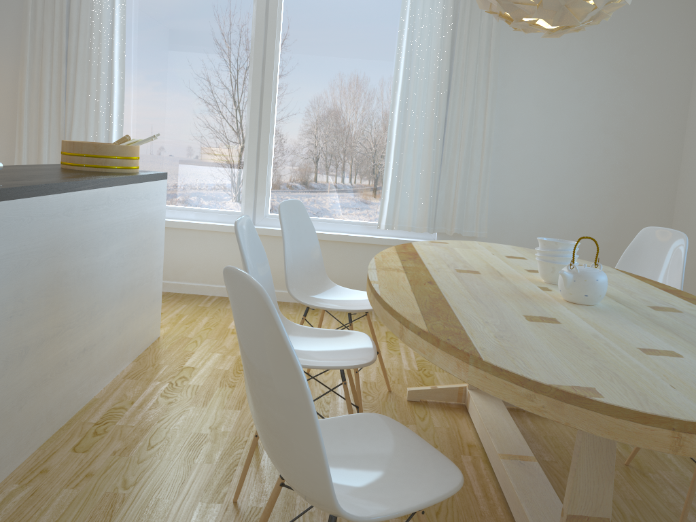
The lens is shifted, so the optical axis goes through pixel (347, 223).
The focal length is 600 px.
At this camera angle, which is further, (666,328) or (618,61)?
(618,61)

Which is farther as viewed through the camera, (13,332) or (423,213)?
(423,213)

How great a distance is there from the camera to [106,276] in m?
2.64

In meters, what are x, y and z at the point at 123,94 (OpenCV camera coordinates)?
(-1.62, -0.93, 4.33)

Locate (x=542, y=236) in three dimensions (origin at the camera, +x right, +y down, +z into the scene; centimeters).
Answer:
(143, 10, 442)

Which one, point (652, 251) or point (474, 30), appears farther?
point (474, 30)

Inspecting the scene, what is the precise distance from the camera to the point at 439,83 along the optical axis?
4.22 m

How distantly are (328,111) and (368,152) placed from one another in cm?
42

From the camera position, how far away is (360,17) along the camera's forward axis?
435 centimetres

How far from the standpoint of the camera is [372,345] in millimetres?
2123

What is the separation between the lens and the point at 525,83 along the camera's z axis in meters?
4.29

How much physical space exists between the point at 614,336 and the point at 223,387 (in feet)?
6.14

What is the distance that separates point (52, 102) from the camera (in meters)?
4.28

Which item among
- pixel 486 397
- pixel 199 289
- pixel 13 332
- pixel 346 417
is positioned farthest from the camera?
pixel 199 289

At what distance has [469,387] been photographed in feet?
9.17

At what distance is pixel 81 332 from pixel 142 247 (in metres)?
0.71

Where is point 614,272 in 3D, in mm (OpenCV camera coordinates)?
(1136, 209, 2561)

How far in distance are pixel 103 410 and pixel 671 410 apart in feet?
7.15

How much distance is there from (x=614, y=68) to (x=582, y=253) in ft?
4.41

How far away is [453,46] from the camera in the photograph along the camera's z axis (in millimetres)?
4240

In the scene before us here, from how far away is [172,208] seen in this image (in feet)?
14.8

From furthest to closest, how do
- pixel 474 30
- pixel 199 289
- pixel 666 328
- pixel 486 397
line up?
pixel 199 289 > pixel 474 30 > pixel 486 397 > pixel 666 328

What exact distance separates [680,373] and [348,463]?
75 cm
